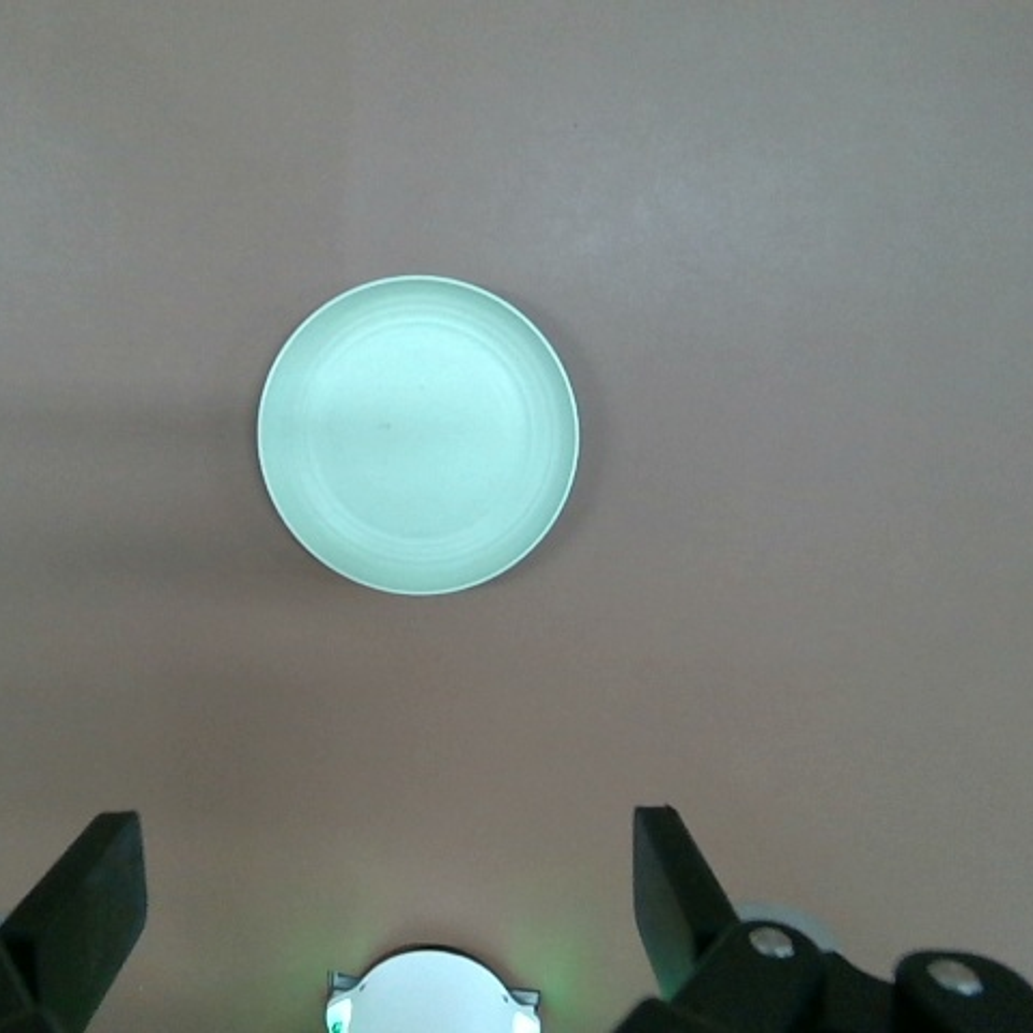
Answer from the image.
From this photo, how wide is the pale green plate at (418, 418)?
22.2 centimeters.
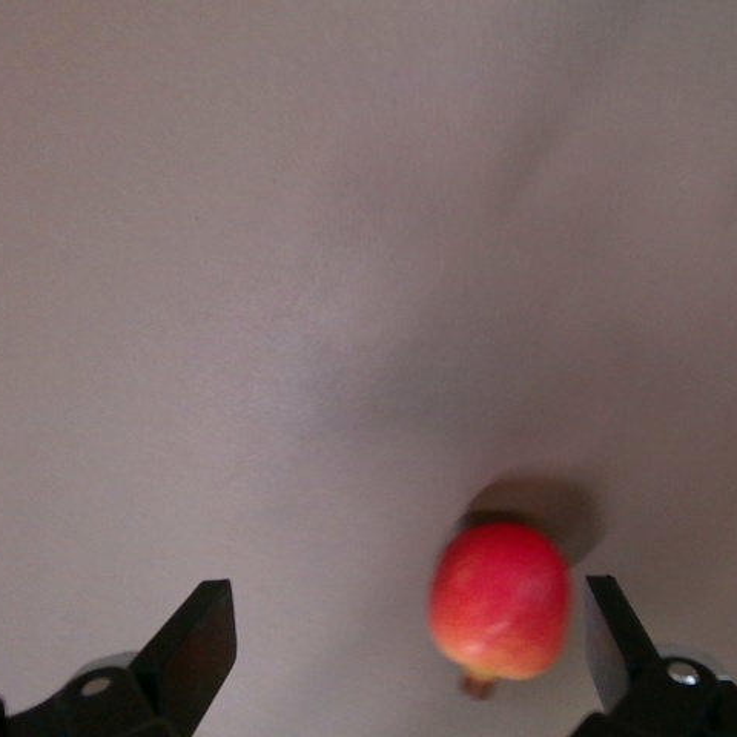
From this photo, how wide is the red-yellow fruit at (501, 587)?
7.6 centimeters.
